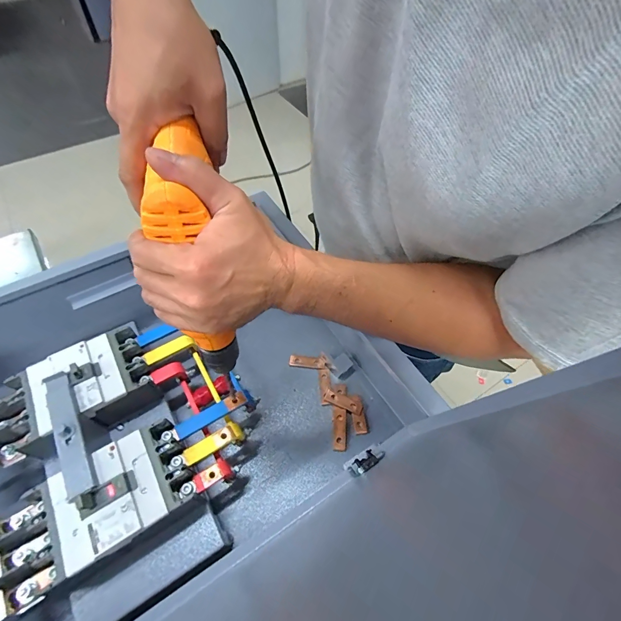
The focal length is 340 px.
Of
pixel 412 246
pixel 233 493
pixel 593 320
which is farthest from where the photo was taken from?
pixel 233 493

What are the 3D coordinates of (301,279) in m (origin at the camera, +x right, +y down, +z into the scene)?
(-0.007, -0.024, 0.271)

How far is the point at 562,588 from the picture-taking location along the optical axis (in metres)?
0.337

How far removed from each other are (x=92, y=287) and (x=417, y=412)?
1.733 ft

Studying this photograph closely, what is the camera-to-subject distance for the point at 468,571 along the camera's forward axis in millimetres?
437

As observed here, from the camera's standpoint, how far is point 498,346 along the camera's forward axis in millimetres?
282

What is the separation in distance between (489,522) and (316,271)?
42.1 centimetres

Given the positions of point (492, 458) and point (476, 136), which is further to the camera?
point (492, 458)

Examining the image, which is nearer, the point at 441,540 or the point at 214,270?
the point at 214,270

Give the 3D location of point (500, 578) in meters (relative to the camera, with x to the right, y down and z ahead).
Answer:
(0.222, 0.312, 0.402)

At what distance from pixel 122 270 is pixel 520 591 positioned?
0.658m

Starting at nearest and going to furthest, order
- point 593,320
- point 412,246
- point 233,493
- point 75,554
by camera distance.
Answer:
point 593,320, point 412,246, point 75,554, point 233,493

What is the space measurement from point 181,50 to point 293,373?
45.1cm

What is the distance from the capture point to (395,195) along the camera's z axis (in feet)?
0.799

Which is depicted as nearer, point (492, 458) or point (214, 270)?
point (214, 270)

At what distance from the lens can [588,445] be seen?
1.302 feet

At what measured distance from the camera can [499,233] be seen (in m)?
0.205

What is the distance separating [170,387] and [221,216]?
0.397 meters

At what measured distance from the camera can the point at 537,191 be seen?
0.546ft

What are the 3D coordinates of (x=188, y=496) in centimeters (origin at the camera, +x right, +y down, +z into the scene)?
(-14.0, 21.4, 39.6)

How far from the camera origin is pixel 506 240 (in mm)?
208

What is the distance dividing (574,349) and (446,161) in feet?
0.486

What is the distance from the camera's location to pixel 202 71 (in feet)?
0.761
